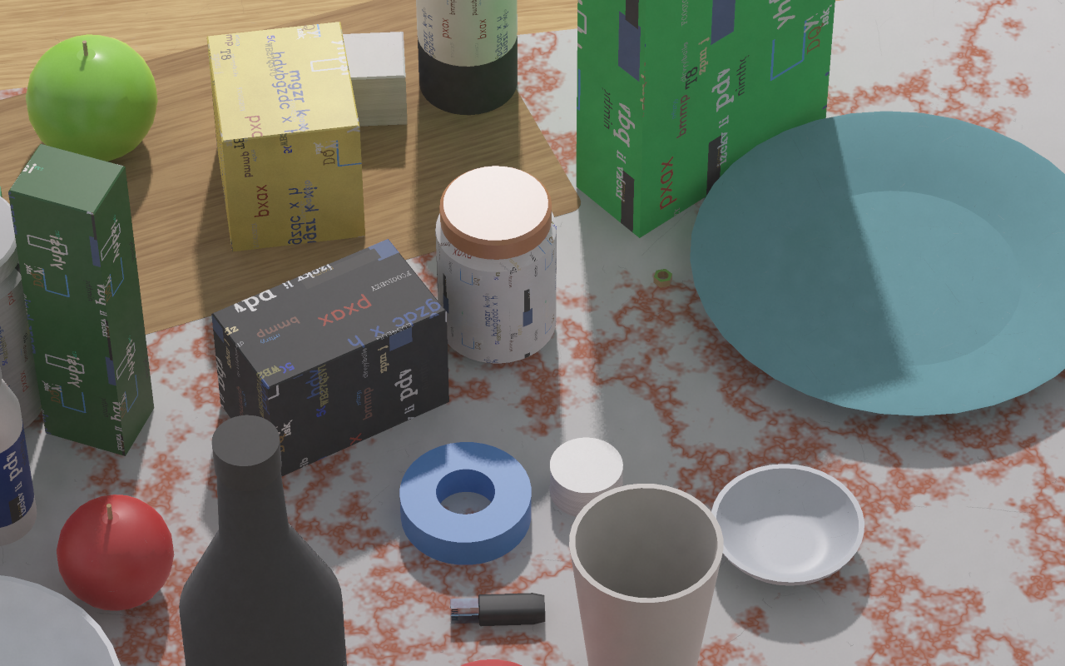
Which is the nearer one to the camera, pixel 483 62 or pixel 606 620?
pixel 606 620

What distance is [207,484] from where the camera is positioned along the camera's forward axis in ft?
6.43

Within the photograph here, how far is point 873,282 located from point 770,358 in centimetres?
9.5

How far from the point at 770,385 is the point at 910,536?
0.428 ft

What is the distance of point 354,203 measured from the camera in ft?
6.78

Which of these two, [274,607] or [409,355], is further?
[409,355]

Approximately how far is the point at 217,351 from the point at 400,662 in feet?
0.69

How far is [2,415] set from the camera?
1.87m

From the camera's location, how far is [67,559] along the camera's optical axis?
6.139 feet

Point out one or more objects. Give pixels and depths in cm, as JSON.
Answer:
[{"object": "cylinder", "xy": [583, 473], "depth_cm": 193.8}, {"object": "bowl", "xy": [788, 524], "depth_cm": 193.5}]

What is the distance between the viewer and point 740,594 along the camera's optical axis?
1.91 metres

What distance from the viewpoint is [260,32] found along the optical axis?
207.6 cm

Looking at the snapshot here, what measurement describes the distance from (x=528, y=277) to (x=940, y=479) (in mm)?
251

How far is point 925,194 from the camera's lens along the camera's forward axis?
2107 mm

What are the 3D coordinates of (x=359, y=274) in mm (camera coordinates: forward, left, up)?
(1964, 95, 32)

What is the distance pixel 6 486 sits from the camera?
1.90 meters

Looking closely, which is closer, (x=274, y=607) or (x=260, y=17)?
(x=274, y=607)

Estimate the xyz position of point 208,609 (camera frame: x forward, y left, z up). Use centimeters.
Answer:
(163.9, 14.8, -12.7)
